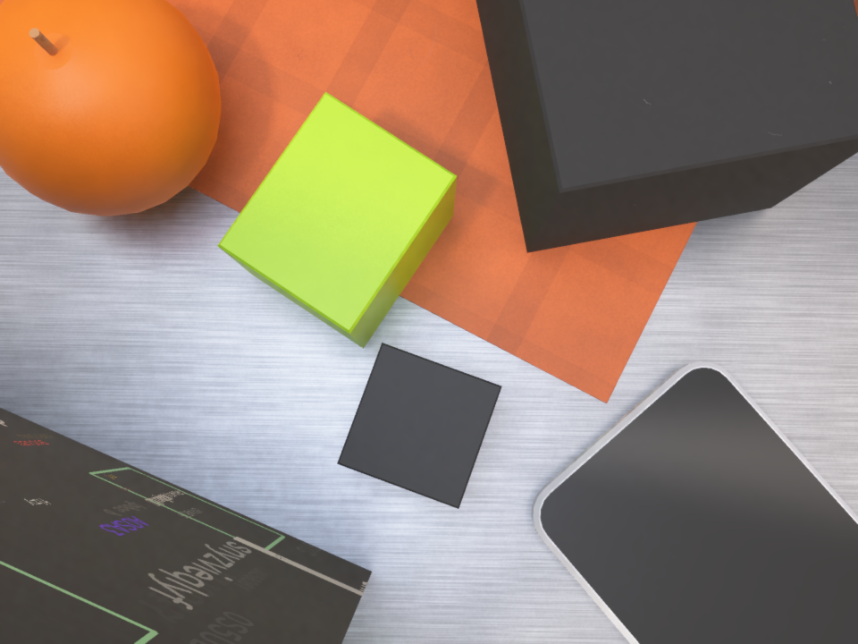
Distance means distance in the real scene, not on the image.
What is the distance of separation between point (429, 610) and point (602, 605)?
5.2 centimetres

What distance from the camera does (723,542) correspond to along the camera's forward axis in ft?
0.836

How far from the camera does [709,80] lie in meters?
0.204

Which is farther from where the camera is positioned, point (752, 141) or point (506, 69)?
point (506, 69)

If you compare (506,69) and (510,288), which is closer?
(506,69)

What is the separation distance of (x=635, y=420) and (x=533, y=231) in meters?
0.066

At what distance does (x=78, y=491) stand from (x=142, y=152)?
0.293ft

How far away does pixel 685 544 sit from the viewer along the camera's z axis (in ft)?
0.836

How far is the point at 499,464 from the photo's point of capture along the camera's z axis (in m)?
0.266

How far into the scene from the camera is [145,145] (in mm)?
226

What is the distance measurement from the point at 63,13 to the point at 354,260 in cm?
9.8

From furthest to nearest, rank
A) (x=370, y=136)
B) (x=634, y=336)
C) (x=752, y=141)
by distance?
(x=634, y=336) → (x=370, y=136) → (x=752, y=141)

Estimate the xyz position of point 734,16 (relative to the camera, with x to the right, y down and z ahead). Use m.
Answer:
(0.074, -0.074, 0.206)

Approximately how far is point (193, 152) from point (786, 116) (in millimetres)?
157

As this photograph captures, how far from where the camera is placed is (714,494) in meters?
0.257

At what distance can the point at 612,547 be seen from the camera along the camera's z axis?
255mm

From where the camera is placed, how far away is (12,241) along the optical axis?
0.276 metres

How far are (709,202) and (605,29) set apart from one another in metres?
0.066

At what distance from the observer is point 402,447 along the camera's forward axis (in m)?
0.232

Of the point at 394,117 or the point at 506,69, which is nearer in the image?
the point at 506,69

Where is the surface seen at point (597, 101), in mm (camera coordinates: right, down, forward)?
(40, -53, 203)

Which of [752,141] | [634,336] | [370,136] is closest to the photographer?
[752,141]

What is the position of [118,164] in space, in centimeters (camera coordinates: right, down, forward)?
(-8.3, -4.2, 22.6)
